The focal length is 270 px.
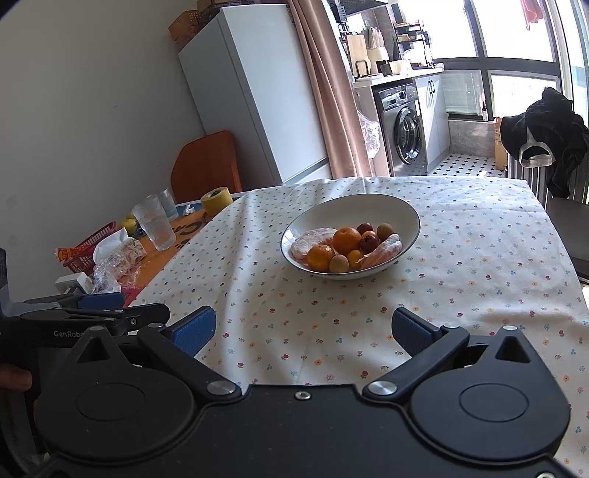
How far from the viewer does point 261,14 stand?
0.89 meters

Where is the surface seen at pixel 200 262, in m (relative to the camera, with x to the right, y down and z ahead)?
(-0.198, 0.038, 0.507)

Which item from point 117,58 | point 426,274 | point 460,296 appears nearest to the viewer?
point 460,296

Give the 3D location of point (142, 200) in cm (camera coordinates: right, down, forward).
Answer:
(-84.5, -22.7, 126.8)

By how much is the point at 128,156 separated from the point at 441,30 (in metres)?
2.85

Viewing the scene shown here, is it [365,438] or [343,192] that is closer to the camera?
[365,438]

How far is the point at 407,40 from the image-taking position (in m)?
2.02

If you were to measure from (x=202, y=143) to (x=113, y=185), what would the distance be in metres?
0.52

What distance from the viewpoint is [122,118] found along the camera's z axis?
1.07 m

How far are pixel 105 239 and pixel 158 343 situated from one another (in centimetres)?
68.2

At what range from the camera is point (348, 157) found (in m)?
1.35

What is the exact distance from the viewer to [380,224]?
1.407 feet

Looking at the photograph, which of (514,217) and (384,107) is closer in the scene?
(514,217)

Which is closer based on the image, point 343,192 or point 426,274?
point 426,274

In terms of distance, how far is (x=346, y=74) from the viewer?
1190 millimetres

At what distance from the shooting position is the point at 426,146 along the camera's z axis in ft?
6.74

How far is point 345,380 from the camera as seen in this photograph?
0.789ft

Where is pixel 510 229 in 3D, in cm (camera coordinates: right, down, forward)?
(31.5, -2.0, 32.8)

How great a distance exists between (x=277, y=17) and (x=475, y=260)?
1.29 m

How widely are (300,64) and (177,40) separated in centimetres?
71.4

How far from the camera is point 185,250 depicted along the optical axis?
557 millimetres

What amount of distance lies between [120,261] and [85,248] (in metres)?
0.23

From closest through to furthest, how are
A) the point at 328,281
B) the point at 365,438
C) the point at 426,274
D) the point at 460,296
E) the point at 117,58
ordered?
the point at 365,438
the point at 460,296
the point at 426,274
the point at 328,281
the point at 117,58
